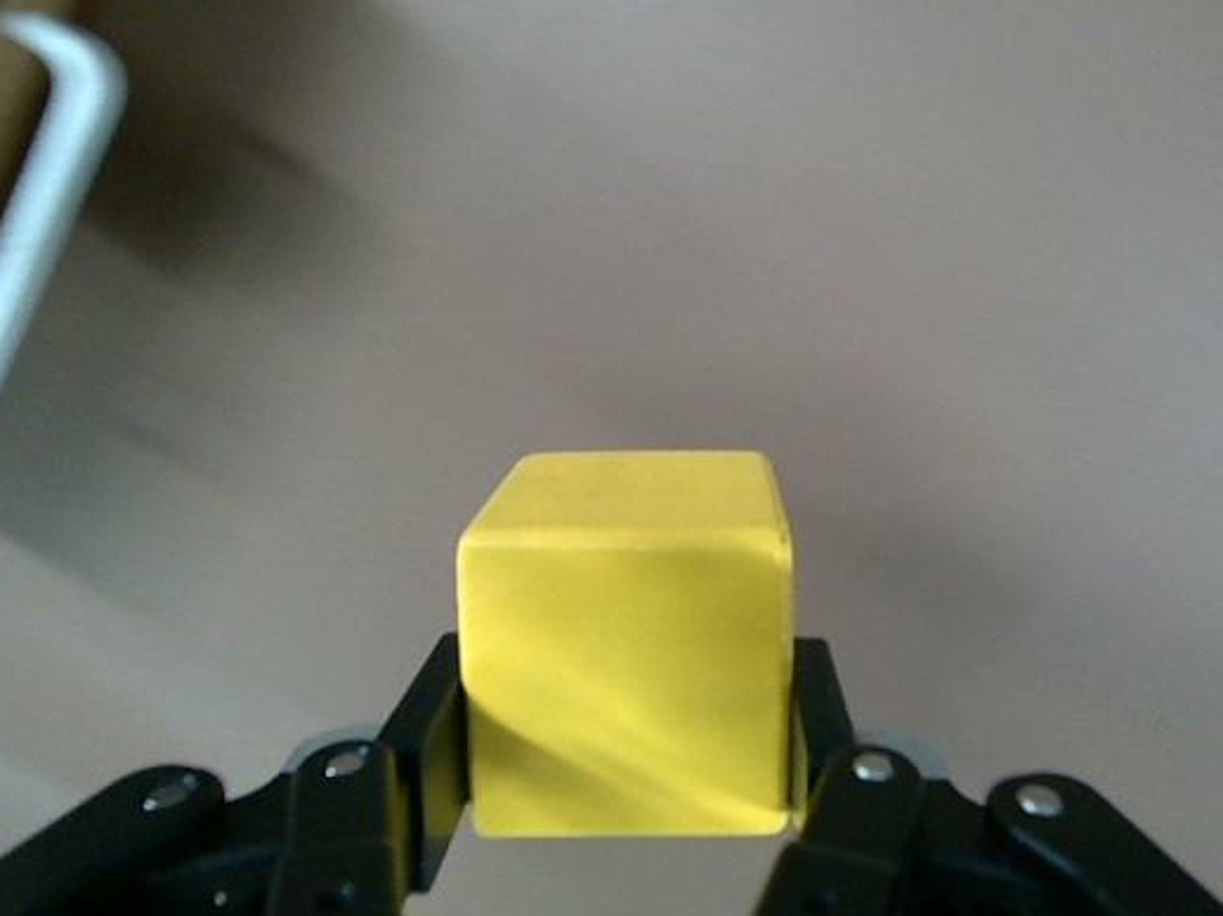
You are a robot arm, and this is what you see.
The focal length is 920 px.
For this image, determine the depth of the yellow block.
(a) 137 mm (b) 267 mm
a
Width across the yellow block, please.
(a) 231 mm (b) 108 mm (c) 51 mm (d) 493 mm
c
